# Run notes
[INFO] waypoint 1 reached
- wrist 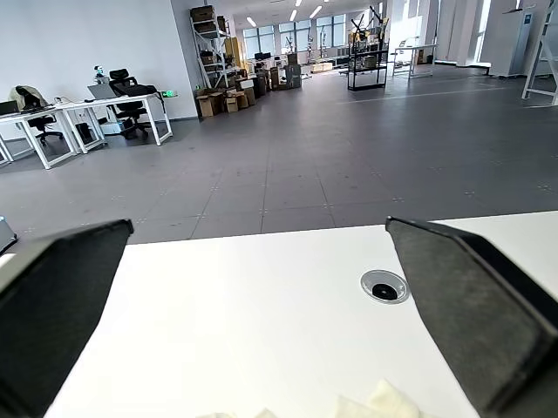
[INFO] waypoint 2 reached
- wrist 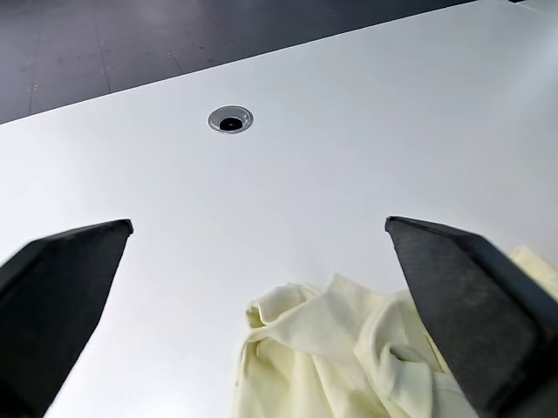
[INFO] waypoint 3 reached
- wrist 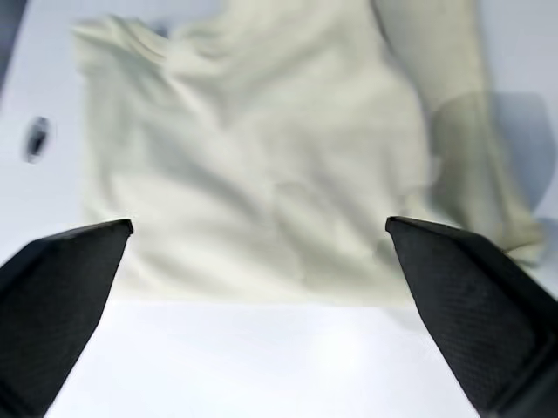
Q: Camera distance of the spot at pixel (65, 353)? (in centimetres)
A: Approx. 6.7 cm
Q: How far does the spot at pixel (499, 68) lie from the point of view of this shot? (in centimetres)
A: Approx. 16.0 cm
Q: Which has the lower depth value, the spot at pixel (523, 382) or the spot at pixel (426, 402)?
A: The spot at pixel (523, 382)
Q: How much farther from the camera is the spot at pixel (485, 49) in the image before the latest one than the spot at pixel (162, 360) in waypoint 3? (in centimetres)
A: 24.8 cm
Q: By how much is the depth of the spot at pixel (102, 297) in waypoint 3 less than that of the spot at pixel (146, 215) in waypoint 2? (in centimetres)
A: 20.4 cm
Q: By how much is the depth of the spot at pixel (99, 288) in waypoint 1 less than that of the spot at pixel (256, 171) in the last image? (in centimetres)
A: 12.3 cm
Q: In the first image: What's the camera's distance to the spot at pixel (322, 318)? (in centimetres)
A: Approx. 34.2 cm
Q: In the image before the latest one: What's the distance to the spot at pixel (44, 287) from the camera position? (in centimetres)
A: Approx. 6.2 cm
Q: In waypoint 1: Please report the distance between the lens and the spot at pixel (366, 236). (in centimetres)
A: Approx. 46.3 cm
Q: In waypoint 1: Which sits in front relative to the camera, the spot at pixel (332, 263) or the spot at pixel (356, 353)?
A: The spot at pixel (356, 353)
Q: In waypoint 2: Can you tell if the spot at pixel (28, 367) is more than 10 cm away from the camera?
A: No
